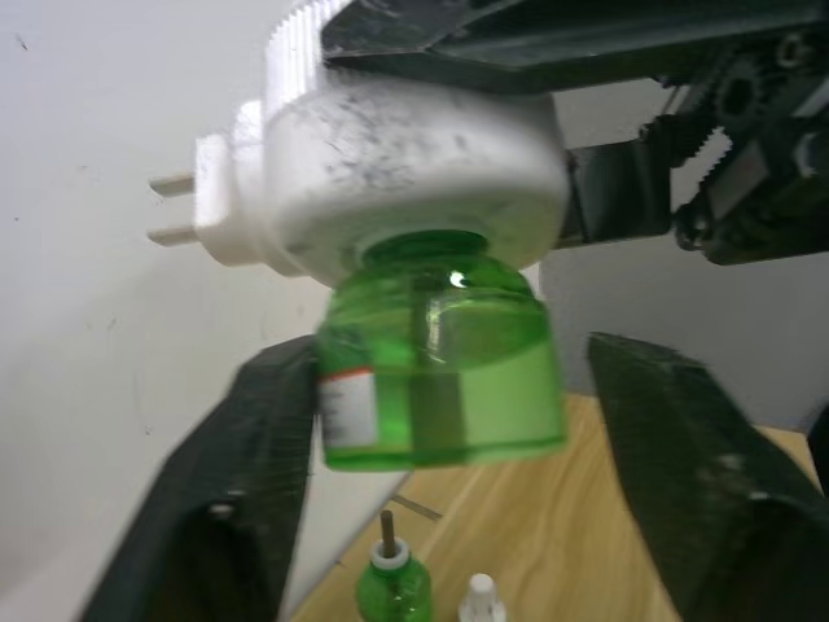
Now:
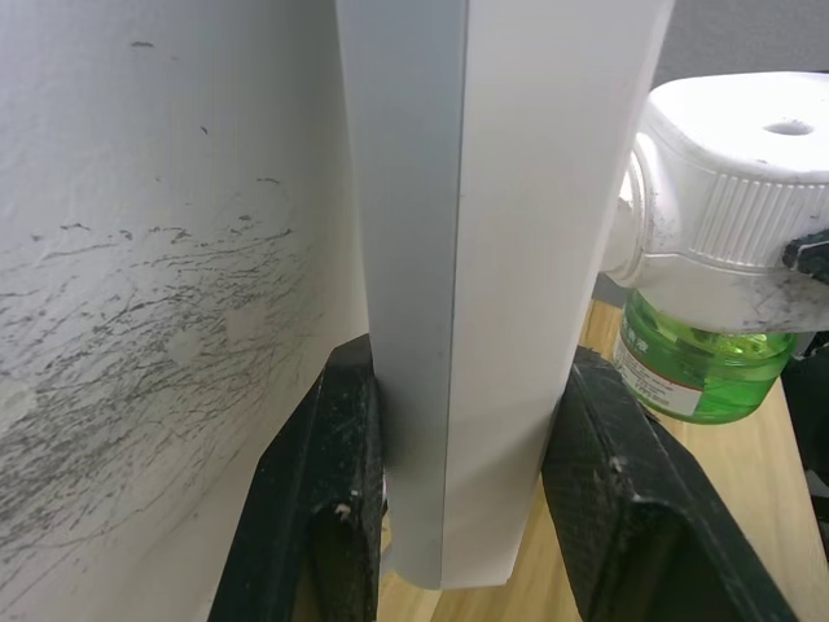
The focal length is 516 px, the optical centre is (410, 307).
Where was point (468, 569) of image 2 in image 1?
out of view
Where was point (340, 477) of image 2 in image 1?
on the gripper
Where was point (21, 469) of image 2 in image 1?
out of view
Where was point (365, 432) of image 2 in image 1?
on the gripper
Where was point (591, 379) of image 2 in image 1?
on the gripper
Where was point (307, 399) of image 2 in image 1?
on the gripper
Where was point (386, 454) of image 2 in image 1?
on the gripper
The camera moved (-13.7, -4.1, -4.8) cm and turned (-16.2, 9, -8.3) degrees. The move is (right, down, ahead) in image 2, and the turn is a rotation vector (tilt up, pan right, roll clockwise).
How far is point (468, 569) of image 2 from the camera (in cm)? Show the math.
Match in image 1: out of view, so can't triangulate
Estimated depth ≈ 10.2 cm
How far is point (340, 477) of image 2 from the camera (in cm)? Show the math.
Match in image 1: it moves with the camera, so can't triangulate
Estimated depth ≈ 6.1 cm
